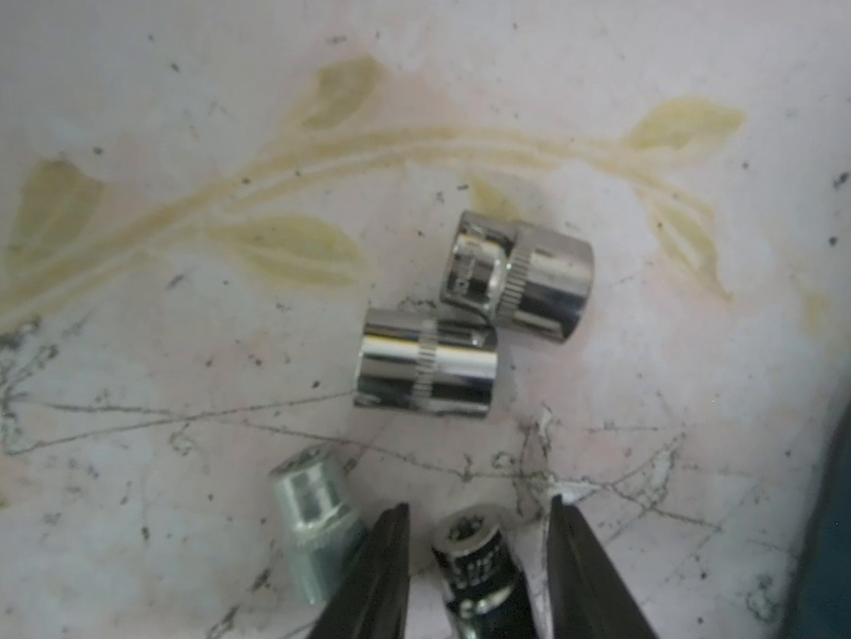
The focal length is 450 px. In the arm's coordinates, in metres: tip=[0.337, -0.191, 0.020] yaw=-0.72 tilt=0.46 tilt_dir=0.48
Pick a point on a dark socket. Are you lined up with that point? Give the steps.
Dark socket: pixel (487, 592)
Going straight down, the gripper lands at: (480, 535)
Offset right in the picture ≈ 0.001 m
Offset up in the picture ≈ -0.009 m
Picture right, in the arm's axes = (cos(yaw), sin(yaw)) = (cos(-0.72), sin(-0.72)) = (0.752, -0.659)
Picture up, in the arm's axes = (-sin(yaw), cos(yaw)) = (0.659, 0.752)
Move = offset right × picture right + offset up × picture up = 0.001 × (0.752, -0.659) + (-0.009) × (0.659, 0.752) = (-0.005, -0.007) m
Goal = tip + move = (0.337, -0.191) + (-0.005, -0.007) = (0.332, -0.198) m
Length of the move = √((-0.005)² + (-0.007)²) = 0.009 m
Lined up (within 0.02 m)? 0.009 < 0.02, so yes
